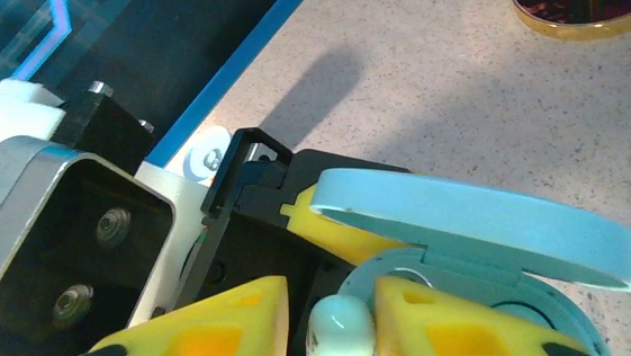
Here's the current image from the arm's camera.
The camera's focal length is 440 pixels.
To swap the earbud @ [341, 328] and the lid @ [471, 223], which way should someone at the camera slide the earbud @ [341, 328], left or right? -> right
To slide the lid toward the centre of the photo, which side of it should you push on, right or left? -> right
If you swept your eyes down from the top edge of the picture, which of the earbud @ [341, 328] or the lid would you come to first? -> the lid
Were the photo printed and hung upside down on a wall, which of the earbud @ [341, 328] or the lid would be seen nearer the ceiling? -> the earbud
